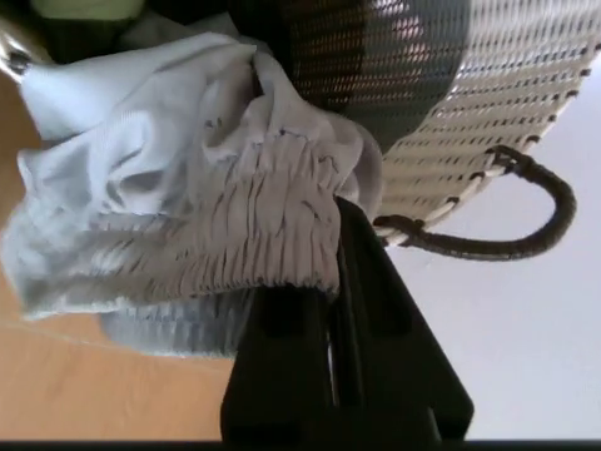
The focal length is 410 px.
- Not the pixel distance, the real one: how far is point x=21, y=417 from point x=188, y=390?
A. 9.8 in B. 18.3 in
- A
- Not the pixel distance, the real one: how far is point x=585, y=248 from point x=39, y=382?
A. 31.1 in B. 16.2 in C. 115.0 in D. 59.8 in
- A
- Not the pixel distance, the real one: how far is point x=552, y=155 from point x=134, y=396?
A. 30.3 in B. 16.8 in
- A
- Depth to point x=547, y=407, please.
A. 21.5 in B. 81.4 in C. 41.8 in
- A
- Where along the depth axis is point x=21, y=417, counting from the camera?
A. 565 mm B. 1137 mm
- A
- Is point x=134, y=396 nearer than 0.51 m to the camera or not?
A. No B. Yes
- A
